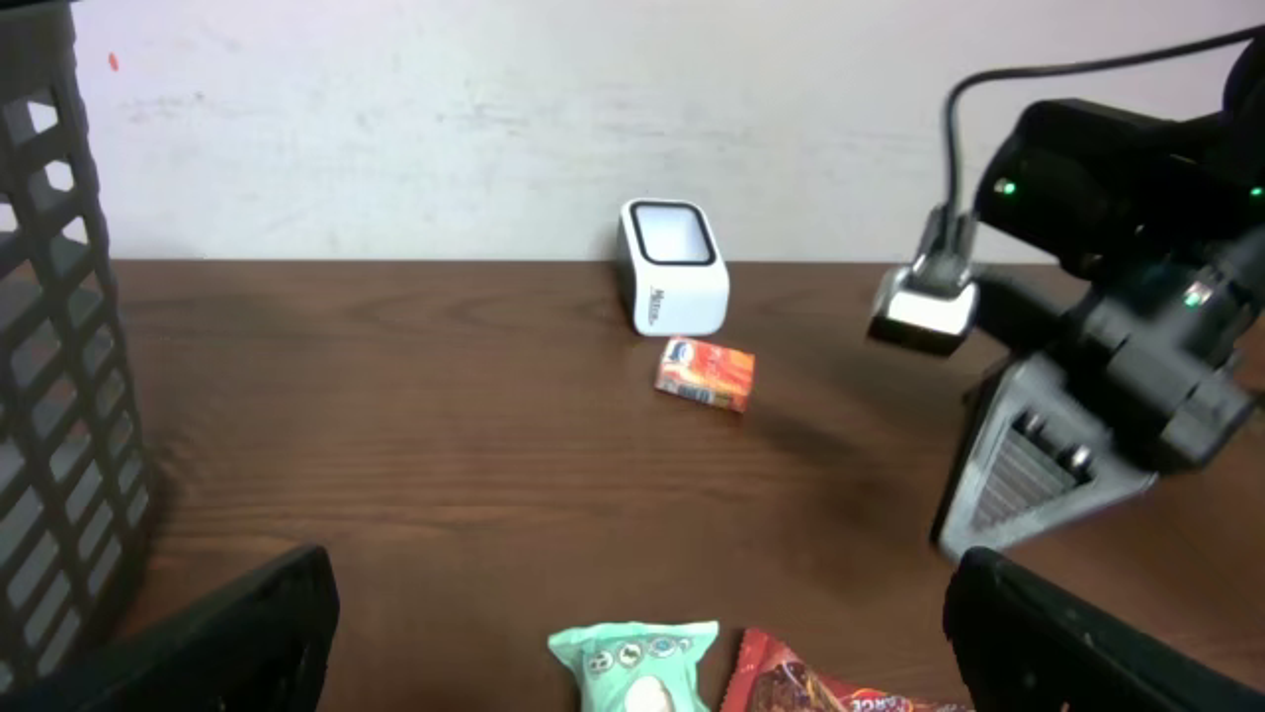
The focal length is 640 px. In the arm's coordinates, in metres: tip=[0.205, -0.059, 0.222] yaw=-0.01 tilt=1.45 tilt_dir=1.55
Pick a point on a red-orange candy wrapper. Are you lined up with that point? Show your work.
Red-orange candy wrapper: pixel (775, 683)
Going straight down, the gripper lands: below the picture
Error right in the picture ≈ 0.109 m
Error up in the picture ≈ 0.123 m
Picture right, in the arm's axes = (cos(yaw), sin(yaw)) = (cos(-0.01), sin(-0.01)) = (1.000, -0.010)
Picture up, in the arm's axes = (-sin(yaw), cos(yaw)) = (0.010, 1.000)
Move = error right · picture right + error up · picture up = 0.109 · (1.000, -0.010) + 0.123 · (0.010, 1.000) = (0.110, 0.122) m
Target = tip + move = (0.205, -0.059) + (0.110, 0.122) = (0.315, 0.063) m
Distance to move = √(0.110² + 0.122²) = 0.164 m
Lined up (within 0.02 m)? 0.164 ≥ 0.02, so no
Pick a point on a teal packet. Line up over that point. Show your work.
Teal packet: pixel (629, 661)
Going straight down, the gripper lands: below the picture
Error right in the picture ≈ 0.029 m
Error up in the picture ≈ 0.112 m
Picture right, in the arm's axes = (cos(yaw), sin(yaw)) = (cos(-0.01), sin(-0.01)) = (1.000, -0.010)
Picture up, in the arm's axes = (-sin(yaw), cos(yaw)) = (0.010, 1.000)
Move = error right · picture right + error up · picture up = 0.029 · (1.000, -0.010) + 0.112 · (0.010, 1.000) = (0.030, 0.112) m
Target = tip + move = (0.205, -0.059) + (0.030, 0.112) = (0.235, 0.053) m
Distance to move = √(0.030² + 0.112²) = 0.116 m
Lined up already (within 0.02 m)? 0.116 ≥ 0.02, so no
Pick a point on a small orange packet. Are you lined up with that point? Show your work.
Small orange packet: pixel (704, 368)
Going straight down, the gripper lands: below the picture
Error right in the picture ≈ 0.084 m
Error up in the picture ≈ 0.368 m
Picture right, in the arm's axes = (cos(yaw), sin(yaw)) = (cos(-0.01), sin(-0.01)) = (1.000, -0.010)
Picture up, in the arm's axes = (-sin(yaw), cos(yaw)) = (0.010, 1.000)
Move = error right · picture right + error up · picture up = 0.084 · (1.000, -0.010) + 0.368 · (0.010, 1.000) = (0.088, 0.367) m
Target = tip + move = (0.205, -0.059) + (0.088, 0.367) = (0.293, 0.308) m
Distance to move = √(0.088² + 0.367²) = 0.377 m
Lined up (within 0.02 m)? 0.377 ≥ 0.02, so no
